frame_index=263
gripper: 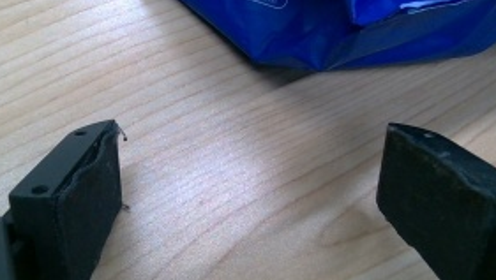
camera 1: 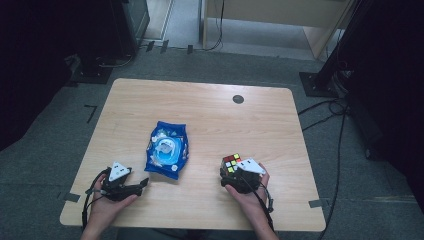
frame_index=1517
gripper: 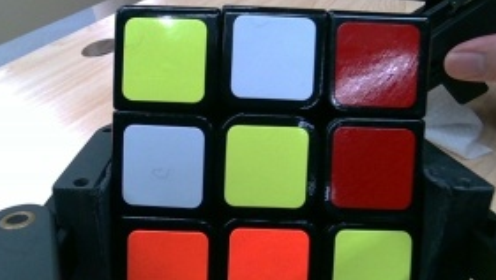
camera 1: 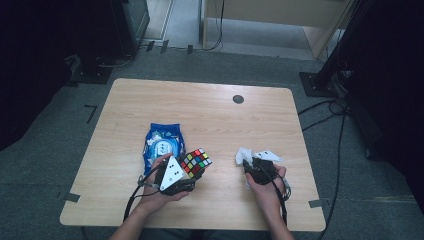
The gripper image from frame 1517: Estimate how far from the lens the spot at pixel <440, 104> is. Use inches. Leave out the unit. 11.2
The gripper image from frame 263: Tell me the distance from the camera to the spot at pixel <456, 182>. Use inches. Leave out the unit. 2.8
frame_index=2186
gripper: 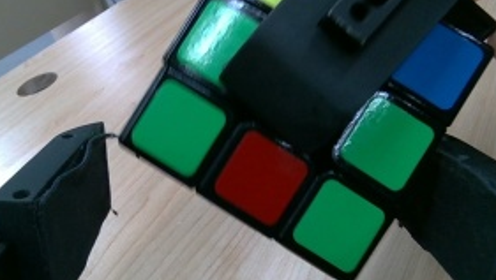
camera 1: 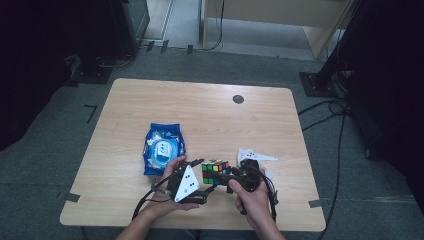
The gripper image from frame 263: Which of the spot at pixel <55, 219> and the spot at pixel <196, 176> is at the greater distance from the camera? spot at pixel <196, 176>
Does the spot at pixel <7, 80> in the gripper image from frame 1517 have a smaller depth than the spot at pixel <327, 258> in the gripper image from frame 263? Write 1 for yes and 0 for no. 0
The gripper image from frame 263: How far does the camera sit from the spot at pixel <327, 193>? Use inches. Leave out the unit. 4.4
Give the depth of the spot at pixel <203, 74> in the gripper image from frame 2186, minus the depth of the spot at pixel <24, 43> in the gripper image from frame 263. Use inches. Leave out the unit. -1.4
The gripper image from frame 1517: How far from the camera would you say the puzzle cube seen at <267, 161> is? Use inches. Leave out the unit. 3.0
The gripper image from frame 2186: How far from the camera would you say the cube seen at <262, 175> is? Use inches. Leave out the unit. 3.5
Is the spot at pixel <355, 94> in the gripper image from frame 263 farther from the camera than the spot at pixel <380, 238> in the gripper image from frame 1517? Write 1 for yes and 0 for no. 1
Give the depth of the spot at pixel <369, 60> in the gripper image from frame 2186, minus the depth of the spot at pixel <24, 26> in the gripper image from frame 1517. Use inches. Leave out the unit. -53.7
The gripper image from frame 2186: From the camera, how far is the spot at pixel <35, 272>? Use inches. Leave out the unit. 2.8
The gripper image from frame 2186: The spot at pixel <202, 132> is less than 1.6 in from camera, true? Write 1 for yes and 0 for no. 0
